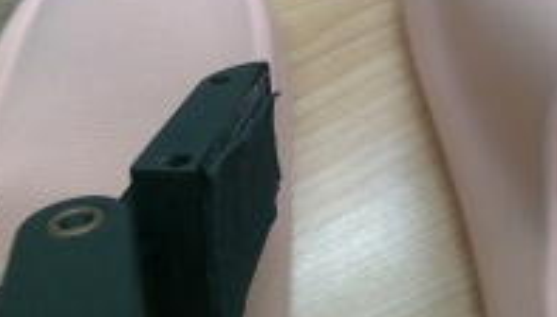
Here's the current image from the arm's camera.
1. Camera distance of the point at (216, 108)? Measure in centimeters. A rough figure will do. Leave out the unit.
9
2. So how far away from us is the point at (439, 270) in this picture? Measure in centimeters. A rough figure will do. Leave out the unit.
19
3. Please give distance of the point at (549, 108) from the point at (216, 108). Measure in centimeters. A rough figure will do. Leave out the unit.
9
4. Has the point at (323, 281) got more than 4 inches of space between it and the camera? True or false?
True
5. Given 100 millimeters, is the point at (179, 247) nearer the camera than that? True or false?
True
